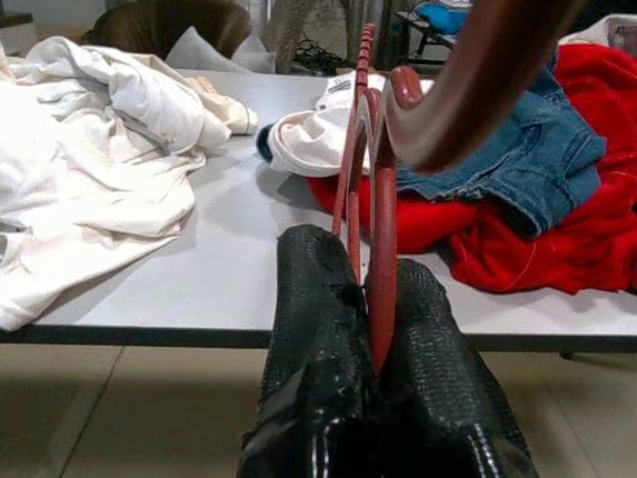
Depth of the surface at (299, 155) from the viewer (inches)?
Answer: 14.4 inches
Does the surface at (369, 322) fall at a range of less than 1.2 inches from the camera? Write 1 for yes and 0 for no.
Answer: 0
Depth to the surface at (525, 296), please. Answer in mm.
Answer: 310 millimetres
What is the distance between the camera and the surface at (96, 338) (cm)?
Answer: 26.2 centimetres
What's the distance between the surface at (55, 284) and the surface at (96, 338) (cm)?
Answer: 4.3 centimetres
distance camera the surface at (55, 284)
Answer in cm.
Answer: 27.1 centimetres
